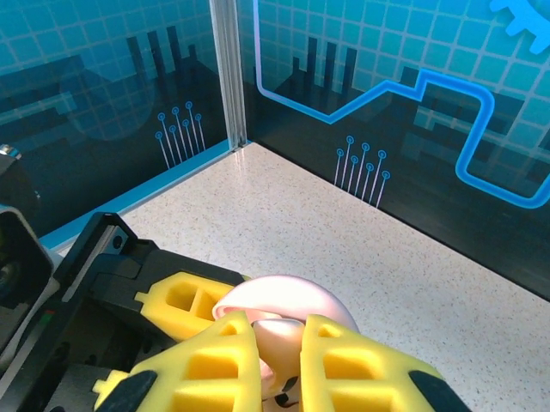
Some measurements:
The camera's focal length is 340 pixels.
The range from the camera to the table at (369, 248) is 63.4 cm.
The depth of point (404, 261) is 61.1 cm.
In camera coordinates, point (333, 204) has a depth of 72.1 cm.
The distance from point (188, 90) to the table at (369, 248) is 52.8 cm.
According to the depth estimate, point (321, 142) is 73.8 cm from the camera.
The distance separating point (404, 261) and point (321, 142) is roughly 30.3 cm.
